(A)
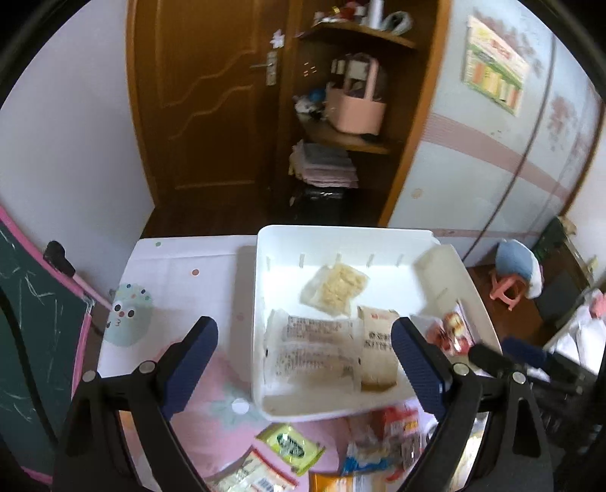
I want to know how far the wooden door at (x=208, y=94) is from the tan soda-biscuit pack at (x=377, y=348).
approximately 51.7 in
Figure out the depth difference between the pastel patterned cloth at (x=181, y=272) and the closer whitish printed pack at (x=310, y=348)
approximately 4.2 in
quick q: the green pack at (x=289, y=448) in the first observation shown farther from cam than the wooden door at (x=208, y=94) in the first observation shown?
no
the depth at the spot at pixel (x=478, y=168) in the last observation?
approximately 29.6 in
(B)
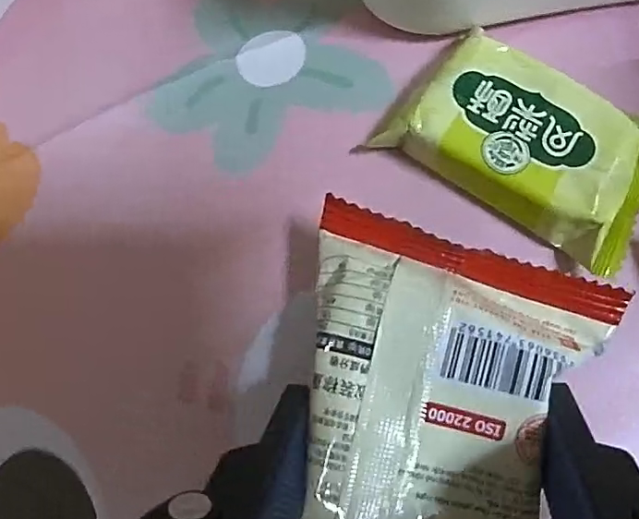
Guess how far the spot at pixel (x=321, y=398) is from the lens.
approximately 4.3 in
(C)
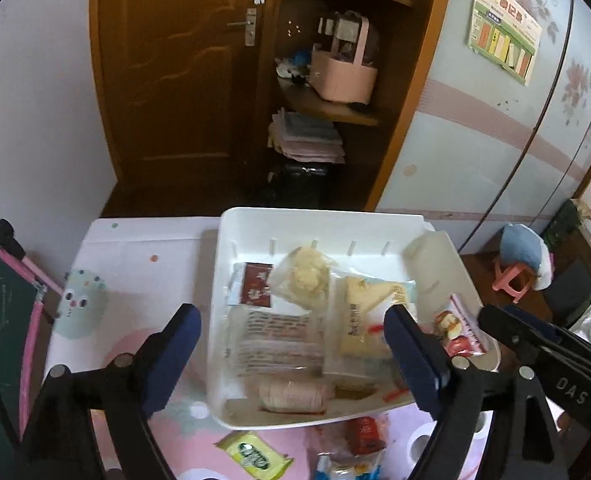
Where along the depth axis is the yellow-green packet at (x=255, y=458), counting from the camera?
approximately 7.5 in
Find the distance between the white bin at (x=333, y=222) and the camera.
approximately 13.6 in
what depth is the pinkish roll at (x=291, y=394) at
approximately 8.6 in
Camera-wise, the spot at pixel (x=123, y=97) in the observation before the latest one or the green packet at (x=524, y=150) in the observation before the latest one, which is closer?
the green packet at (x=524, y=150) in the observation before the latest one
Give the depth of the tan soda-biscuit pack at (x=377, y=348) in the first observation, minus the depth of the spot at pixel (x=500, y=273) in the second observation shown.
6.6 in
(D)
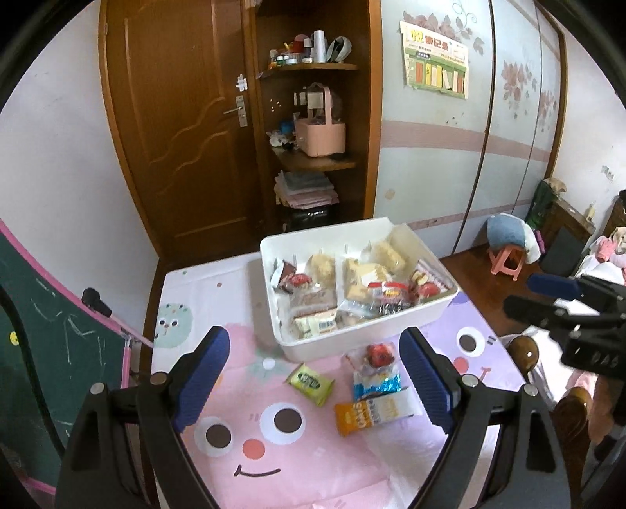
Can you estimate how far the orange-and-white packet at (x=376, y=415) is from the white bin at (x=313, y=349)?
approximately 5.4 in
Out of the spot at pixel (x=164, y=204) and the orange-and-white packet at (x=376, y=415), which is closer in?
the orange-and-white packet at (x=376, y=415)
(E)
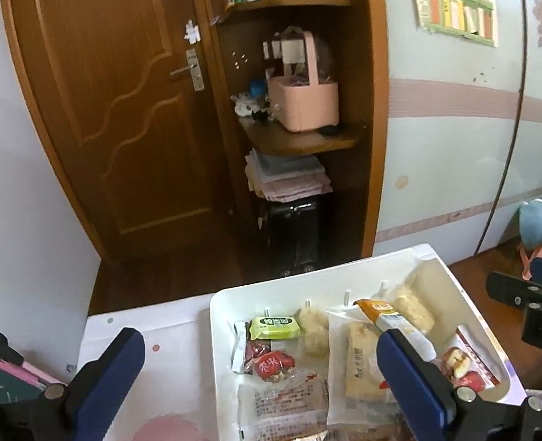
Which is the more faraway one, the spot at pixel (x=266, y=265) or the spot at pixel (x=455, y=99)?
the spot at pixel (x=266, y=265)
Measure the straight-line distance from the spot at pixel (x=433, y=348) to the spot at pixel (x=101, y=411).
approximately 13.6 in
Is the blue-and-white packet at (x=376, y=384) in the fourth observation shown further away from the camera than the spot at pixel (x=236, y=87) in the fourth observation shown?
no
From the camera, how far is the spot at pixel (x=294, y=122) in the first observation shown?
approximately 44.3 in
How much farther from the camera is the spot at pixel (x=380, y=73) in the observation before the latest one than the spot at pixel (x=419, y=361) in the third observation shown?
21.5 in
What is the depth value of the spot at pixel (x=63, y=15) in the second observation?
approximately 7.4 in
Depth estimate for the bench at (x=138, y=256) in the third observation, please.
approximately 13.6 in
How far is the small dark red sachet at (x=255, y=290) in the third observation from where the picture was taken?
approximately 12.3 in
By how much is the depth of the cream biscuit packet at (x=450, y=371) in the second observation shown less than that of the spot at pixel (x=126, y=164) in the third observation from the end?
45.4 in
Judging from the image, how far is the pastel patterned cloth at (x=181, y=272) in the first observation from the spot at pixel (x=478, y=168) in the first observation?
approximately 44.6 in
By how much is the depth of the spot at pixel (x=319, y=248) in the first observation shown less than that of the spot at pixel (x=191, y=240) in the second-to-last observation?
46.8 in
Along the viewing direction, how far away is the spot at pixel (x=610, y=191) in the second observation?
approximately 4.8 in
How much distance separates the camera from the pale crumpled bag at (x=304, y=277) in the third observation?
approximately 12.6 in
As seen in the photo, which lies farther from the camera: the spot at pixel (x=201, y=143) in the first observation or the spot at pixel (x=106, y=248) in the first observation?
the spot at pixel (x=201, y=143) in the first observation
